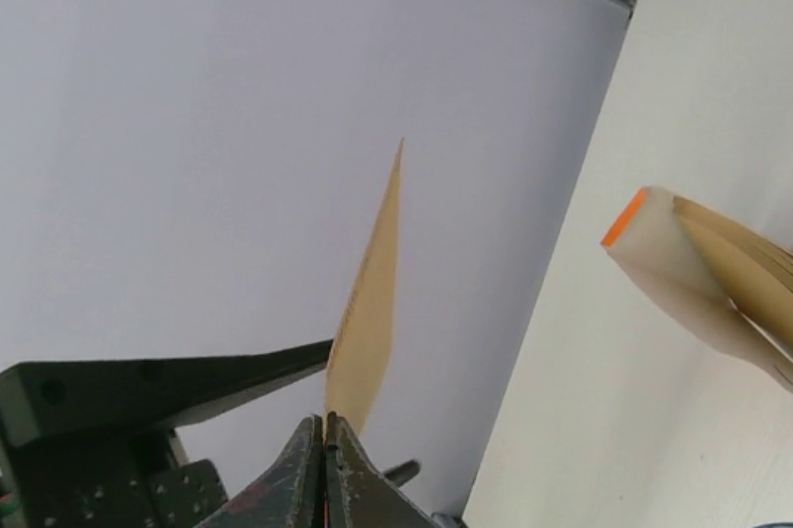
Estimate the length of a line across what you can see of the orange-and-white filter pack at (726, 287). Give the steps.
Real size ≈ 7.0 cm
Endpoints: (698, 337), (758, 234)
Size in pixels = √((758 - 698)² + (337 - 234)²) = 119 px
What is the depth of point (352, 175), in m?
0.706
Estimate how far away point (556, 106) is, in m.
0.736
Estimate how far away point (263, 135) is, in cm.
67.6
